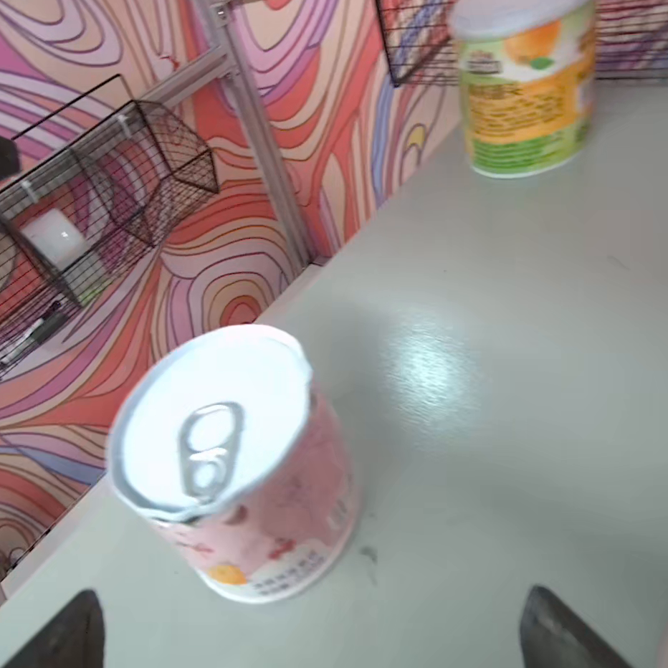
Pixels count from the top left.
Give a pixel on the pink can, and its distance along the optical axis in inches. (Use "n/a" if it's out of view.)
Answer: [240, 461], 5.7 inches
